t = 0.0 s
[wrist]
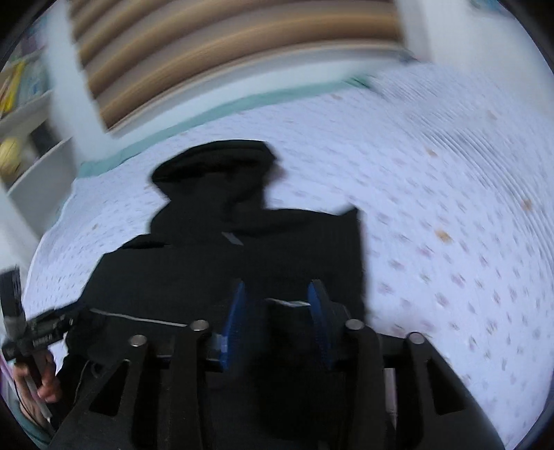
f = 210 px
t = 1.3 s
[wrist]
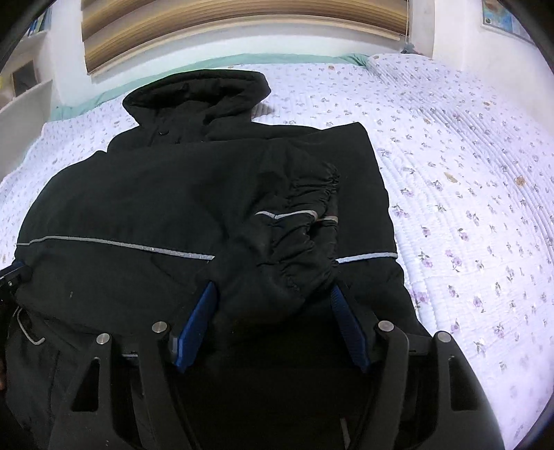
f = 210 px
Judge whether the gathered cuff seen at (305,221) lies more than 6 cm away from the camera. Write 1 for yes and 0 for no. 1
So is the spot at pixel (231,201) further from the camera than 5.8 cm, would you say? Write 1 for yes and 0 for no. 1
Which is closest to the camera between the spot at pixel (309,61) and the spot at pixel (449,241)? the spot at pixel (449,241)
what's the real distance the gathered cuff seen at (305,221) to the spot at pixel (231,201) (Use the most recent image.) 5.1 cm
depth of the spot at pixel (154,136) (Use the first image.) 71.0 cm
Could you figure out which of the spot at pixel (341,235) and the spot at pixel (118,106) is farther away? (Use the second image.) the spot at pixel (118,106)
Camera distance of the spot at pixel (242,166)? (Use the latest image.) 14.6 cm
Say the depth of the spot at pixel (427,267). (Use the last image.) 12.6 cm
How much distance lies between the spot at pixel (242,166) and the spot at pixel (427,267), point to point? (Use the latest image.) 15.4 cm
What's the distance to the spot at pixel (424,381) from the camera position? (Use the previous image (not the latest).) 4.3 cm
